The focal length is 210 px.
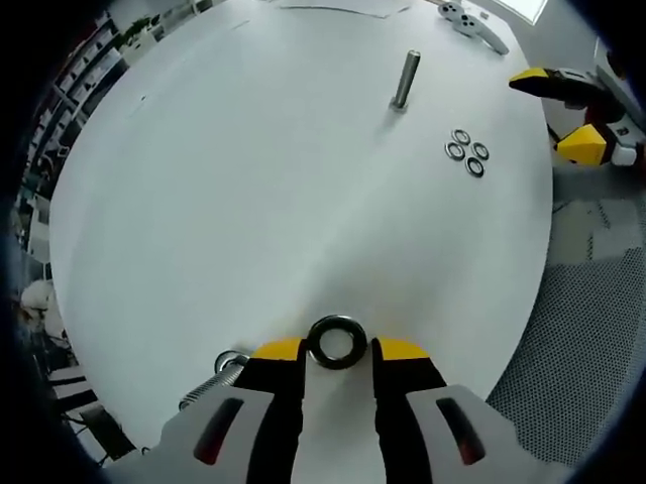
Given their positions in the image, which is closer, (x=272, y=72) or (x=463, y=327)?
(x=463, y=327)

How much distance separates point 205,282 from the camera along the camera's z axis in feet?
0.427

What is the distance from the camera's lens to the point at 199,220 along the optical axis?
0.138 metres

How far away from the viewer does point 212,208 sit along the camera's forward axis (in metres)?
0.139

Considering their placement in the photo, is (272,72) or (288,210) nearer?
(288,210)

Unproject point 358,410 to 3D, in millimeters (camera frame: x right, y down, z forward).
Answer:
(16, 115, 115)

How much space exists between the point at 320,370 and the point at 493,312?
0.133m

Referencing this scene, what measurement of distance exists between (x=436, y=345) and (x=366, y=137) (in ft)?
0.521

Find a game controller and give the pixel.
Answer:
(471, 21)

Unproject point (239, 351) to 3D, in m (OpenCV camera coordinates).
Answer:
(-0.066, 0.072, 0.122)

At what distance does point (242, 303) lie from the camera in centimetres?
12.8

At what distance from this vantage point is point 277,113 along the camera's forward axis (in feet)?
0.504

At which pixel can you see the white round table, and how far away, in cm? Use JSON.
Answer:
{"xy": [253, 182], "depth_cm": 14.2}

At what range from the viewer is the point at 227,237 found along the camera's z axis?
0.445 feet

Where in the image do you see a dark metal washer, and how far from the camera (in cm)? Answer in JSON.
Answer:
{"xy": [337, 342], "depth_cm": 12.4}

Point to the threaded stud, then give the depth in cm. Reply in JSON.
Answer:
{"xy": [406, 80], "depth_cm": 11.8}

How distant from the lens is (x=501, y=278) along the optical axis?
0.129 metres

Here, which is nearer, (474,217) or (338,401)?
(338,401)

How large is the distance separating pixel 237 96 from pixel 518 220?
291 mm

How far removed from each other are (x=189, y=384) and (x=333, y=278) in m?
0.152

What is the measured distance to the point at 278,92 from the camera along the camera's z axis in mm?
159
